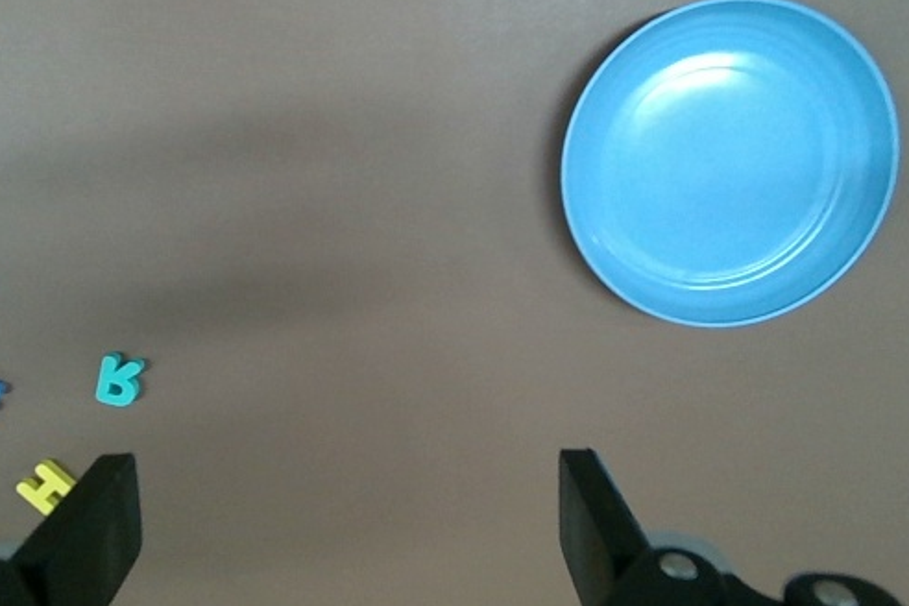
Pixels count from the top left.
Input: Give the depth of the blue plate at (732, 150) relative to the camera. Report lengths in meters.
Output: 0.435m.
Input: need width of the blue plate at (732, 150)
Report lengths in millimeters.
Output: 197mm wide.
